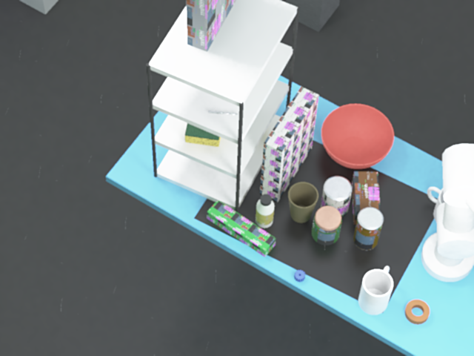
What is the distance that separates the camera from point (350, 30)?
4.757 metres

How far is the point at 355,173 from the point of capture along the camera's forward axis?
3.396 metres

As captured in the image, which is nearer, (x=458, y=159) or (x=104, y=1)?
(x=458, y=159)

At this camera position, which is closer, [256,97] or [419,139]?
[256,97]

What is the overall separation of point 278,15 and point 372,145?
0.585m

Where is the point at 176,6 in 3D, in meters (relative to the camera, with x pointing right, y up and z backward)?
(-0.228, 0.649, -4.798)

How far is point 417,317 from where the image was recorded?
3242mm

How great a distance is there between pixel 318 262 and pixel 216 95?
604 mm

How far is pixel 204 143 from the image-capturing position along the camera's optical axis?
328.9 cm

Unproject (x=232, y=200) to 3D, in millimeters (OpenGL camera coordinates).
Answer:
(-11, -61, -3407)

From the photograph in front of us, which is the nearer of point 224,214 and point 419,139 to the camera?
point 224,214

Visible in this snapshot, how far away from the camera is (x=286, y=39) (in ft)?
15.517

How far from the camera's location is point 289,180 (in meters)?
3.437

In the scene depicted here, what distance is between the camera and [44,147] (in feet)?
14.653

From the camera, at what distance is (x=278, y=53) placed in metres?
3.249

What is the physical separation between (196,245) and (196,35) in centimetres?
140.0

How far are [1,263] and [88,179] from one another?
0.424m
